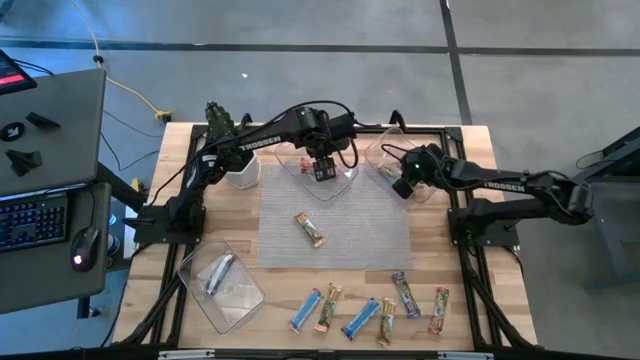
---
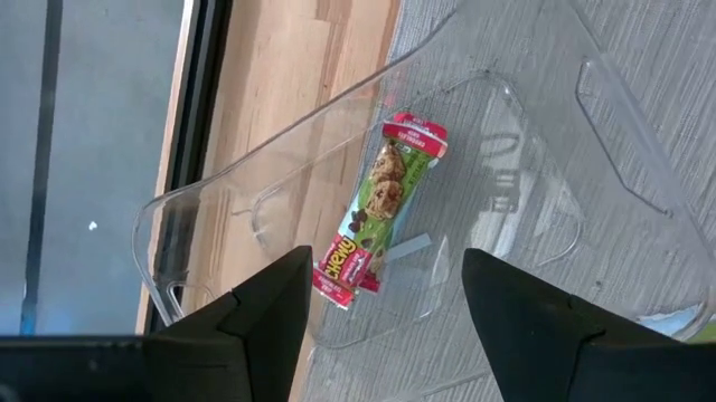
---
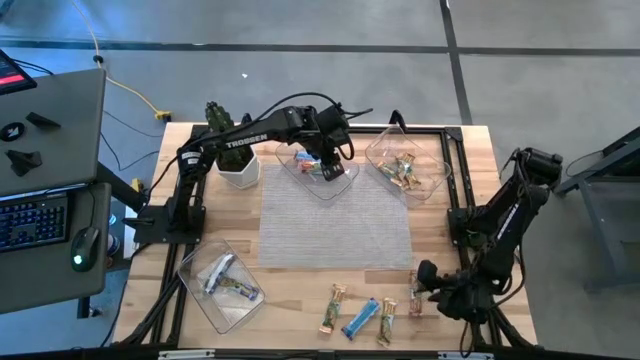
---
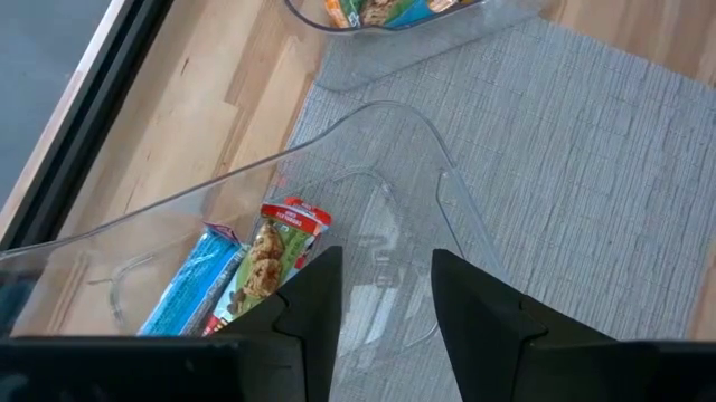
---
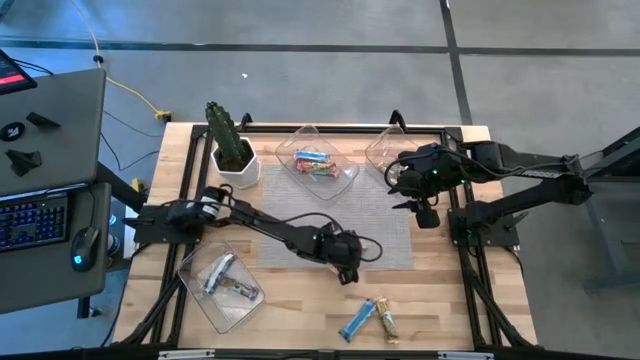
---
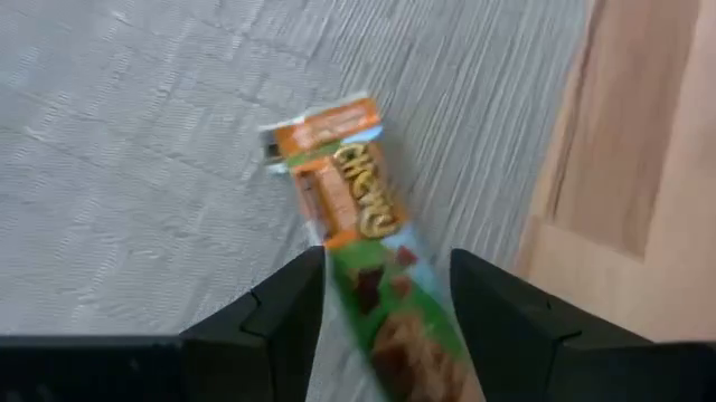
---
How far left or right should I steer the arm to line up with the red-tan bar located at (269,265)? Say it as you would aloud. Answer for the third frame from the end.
Left by seventy-one millimetres.
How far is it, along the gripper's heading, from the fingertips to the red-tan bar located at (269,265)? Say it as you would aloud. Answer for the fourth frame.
One hundred fourteen millimetres.
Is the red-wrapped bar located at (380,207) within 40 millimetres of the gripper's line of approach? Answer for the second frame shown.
Yes.
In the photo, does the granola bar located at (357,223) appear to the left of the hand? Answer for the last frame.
Yes.
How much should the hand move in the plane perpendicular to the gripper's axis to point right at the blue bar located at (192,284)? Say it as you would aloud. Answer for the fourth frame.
Left by one hundred twenty-four millimetres / down by seventy-nine millimetres.
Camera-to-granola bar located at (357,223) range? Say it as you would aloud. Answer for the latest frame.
One hundred thirteen millimetres.
